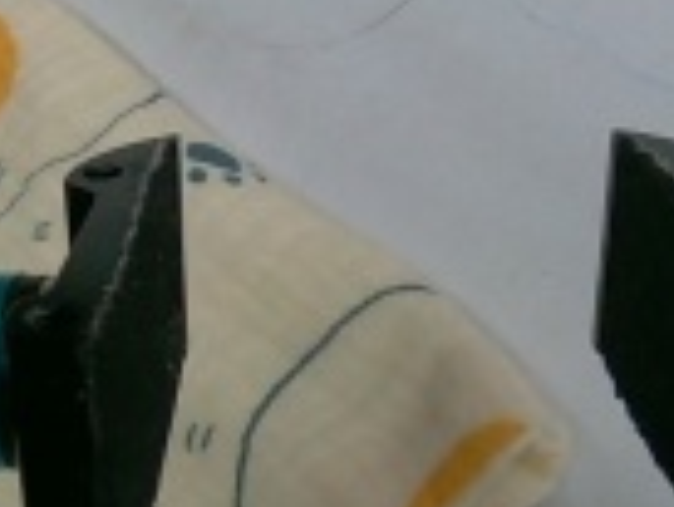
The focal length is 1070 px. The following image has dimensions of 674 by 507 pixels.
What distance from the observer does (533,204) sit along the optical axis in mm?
177

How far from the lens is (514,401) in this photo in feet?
0.520

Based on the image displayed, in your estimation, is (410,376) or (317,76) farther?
(317,76)

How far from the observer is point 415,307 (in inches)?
6.60

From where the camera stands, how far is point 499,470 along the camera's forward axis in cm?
15.6

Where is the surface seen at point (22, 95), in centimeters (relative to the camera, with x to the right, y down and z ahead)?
(-6.4, -3.2, 21.3)

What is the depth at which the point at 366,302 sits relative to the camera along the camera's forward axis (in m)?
0.171

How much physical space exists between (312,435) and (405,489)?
1.7 centimetres

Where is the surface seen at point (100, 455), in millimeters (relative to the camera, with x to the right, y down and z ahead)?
(-17, 14, 75)

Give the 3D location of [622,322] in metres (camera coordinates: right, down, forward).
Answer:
(0.027, 0.006, 0.103)

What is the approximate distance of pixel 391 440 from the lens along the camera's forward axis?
161 millimetres

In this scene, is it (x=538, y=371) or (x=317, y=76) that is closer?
(x=538, y=371)

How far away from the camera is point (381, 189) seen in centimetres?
18.5

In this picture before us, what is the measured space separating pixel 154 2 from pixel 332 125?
0.173 feet

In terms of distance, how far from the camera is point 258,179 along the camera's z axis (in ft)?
0.624

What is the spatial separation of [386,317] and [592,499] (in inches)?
1.57

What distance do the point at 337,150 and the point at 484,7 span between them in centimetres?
3.9

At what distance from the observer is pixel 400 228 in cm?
18.1

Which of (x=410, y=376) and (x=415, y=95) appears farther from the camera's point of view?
(x=415, y=95)

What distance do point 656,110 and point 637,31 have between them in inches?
0.67

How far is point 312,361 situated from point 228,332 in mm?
16
